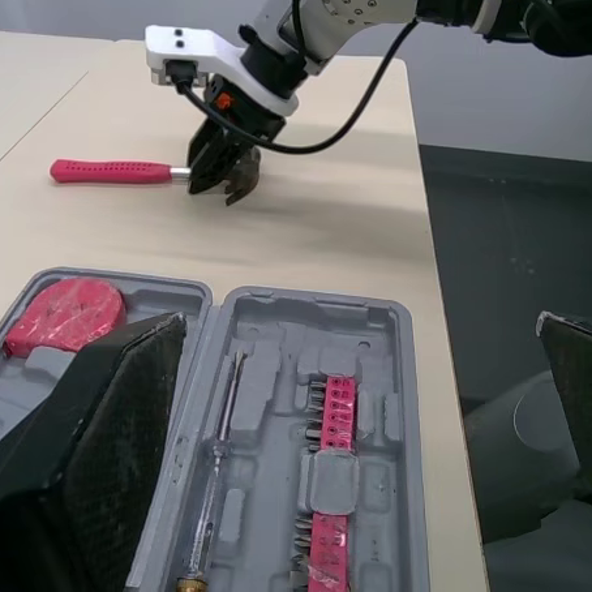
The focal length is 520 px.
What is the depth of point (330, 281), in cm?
36.8
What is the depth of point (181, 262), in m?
0.371
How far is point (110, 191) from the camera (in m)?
0.430
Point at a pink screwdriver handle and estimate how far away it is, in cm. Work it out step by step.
Pixel: (67, 171)
Endpoints: (50, 171), (170, 171)
Size in the image = 170 - 50 = 120 px
True size ~ 10.0 cm
Distance = focal length * true size / size in the image = 520 * 10.0 / 120 = 43.3 cm
